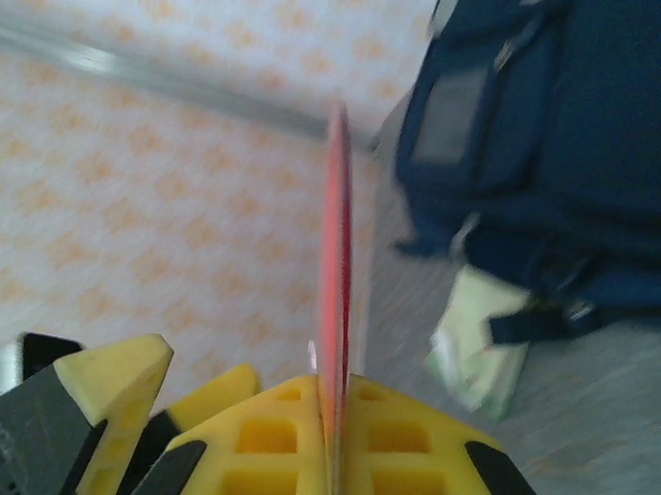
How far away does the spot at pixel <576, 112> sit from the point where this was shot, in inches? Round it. Around 9 in
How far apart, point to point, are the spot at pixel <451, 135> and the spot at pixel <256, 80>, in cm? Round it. Around 49 cm
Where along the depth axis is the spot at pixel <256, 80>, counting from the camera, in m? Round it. Around 0.72 m
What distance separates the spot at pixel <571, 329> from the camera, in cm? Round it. Around 28 cm
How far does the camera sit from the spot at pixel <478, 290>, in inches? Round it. Around 14 in
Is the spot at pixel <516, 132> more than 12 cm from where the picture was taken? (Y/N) Y
